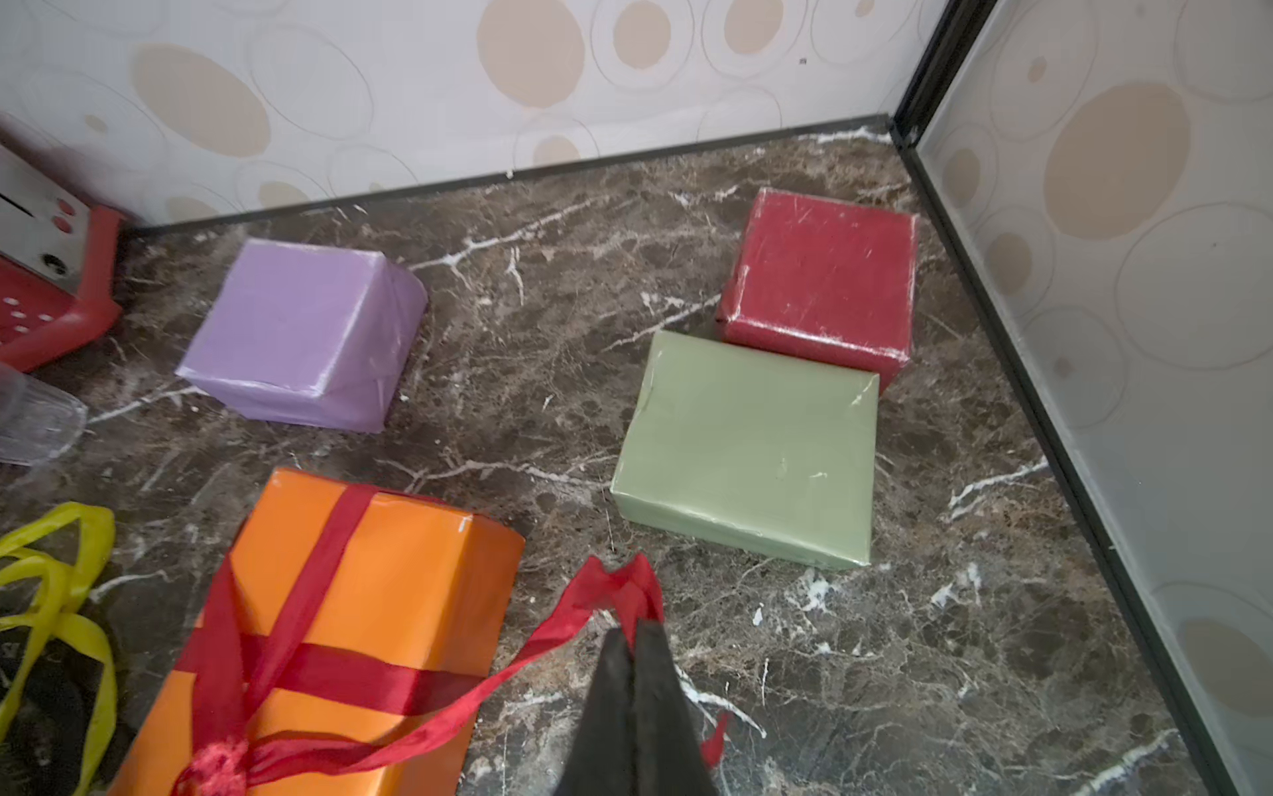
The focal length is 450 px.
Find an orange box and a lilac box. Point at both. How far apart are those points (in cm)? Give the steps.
Orange box: pixel (422, 587), depth ≈ 24.6 cm
Lilac box: pixel (307, 333), depth ≈ 35.7 cm
Offset across the image ≈ 20.5 cm
Depth offset = 35.7 - 24.6 = 11.1 cm
Straight-line distance = √(offset across the image² + depth offset²) = √(20.5² + 11.1²) = 23.3 cm
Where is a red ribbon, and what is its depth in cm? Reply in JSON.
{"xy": [236, 764], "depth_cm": 21.1}
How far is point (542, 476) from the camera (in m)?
0.38
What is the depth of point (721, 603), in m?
0.33
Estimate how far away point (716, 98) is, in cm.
50.9
